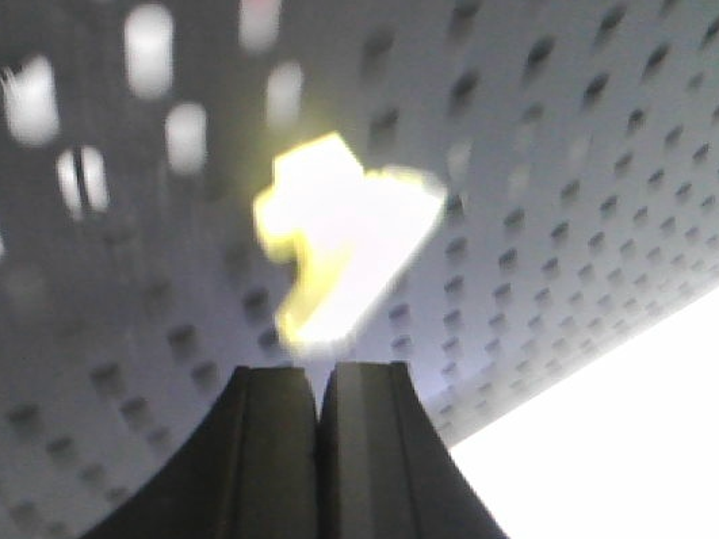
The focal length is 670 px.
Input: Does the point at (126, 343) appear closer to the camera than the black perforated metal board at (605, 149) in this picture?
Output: Yes
